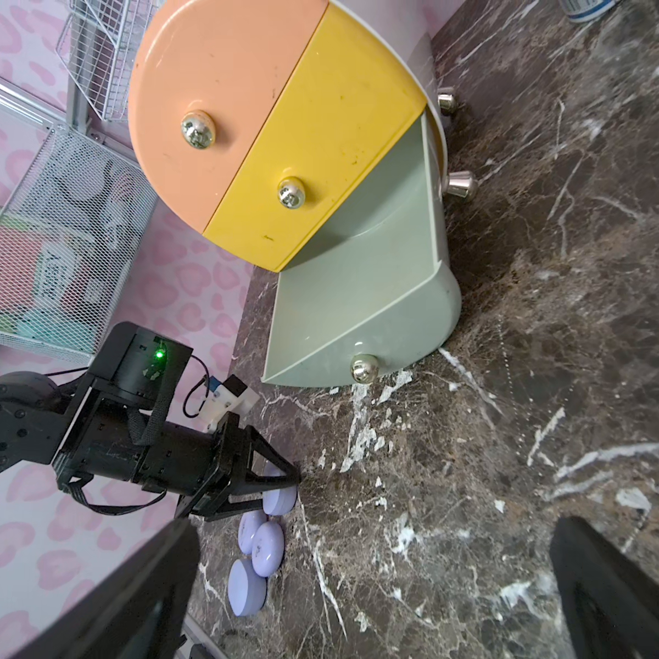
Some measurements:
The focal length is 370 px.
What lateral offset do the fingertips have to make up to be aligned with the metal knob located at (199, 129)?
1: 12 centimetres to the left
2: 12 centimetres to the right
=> 1
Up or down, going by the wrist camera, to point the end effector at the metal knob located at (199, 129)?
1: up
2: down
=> 1
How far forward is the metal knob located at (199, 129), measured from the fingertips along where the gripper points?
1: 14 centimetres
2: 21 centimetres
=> 2
